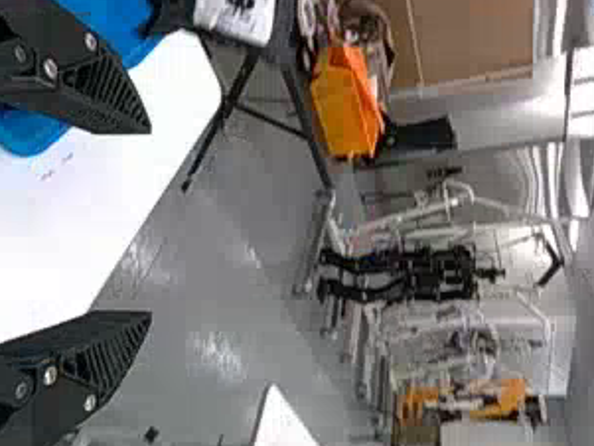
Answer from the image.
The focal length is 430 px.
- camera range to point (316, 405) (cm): 324
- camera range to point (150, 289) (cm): 175
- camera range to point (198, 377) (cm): 197
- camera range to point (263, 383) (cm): 253
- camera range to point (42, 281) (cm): 46
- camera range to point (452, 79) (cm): 353
